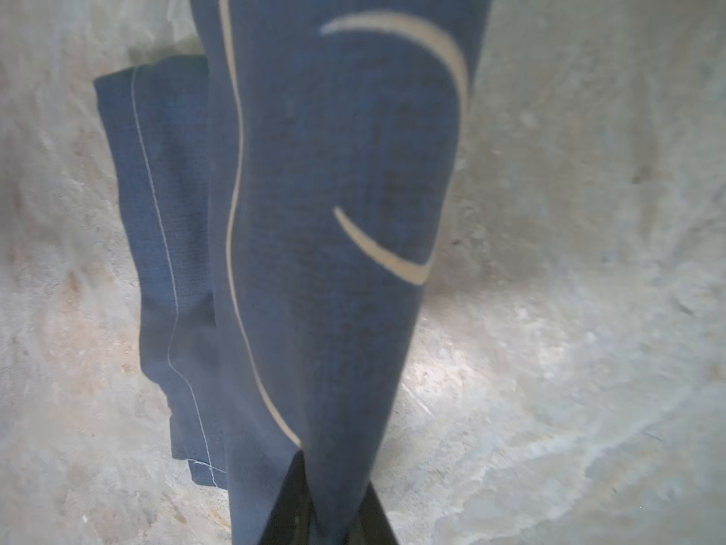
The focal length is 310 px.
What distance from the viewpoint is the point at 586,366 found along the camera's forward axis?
12.9cm

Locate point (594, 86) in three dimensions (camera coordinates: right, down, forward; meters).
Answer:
(0.071, -0.054, 0.107)

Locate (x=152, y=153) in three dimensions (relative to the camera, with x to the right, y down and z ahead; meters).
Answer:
(-0.105, -0.055, 0.142)

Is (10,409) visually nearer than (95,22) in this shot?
No

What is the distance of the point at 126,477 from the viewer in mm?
228

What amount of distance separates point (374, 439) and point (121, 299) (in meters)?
0.183

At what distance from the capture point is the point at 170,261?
0.156m

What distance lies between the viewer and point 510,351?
0.438 ft

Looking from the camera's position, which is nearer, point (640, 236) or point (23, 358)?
point (640, 236)

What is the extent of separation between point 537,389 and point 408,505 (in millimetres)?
93

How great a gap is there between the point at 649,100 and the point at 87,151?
0.244m

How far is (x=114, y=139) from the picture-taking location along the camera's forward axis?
0.145 meters

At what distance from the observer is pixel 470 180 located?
120mm

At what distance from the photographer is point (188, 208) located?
0.145 m

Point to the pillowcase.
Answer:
(327, 235)

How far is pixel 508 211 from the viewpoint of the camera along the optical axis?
121 millimetres
